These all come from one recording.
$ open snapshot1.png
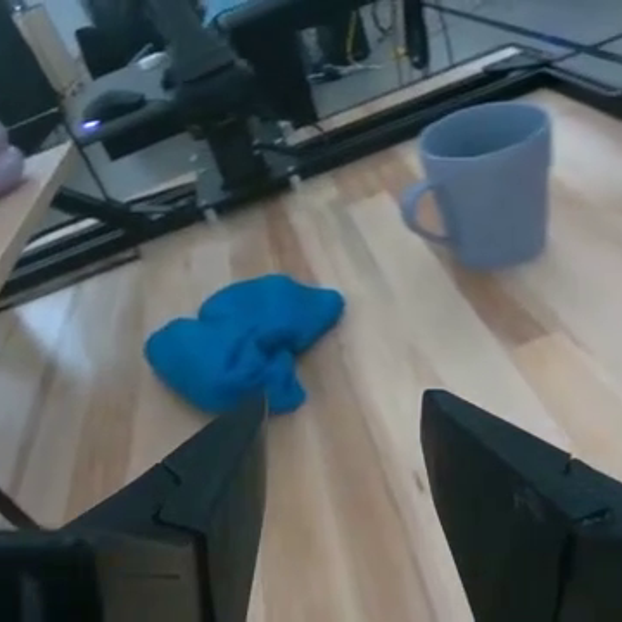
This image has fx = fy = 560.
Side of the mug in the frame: right.
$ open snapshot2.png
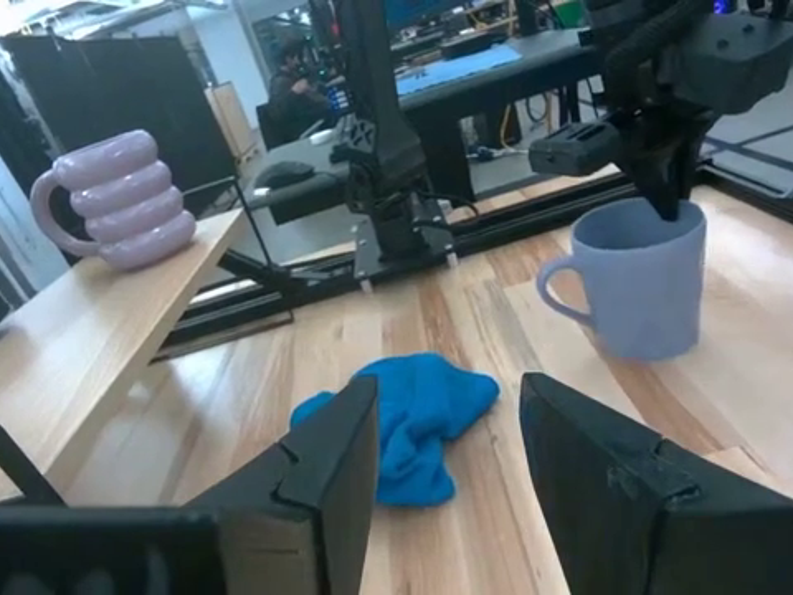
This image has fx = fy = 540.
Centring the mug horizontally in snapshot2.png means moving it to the left.
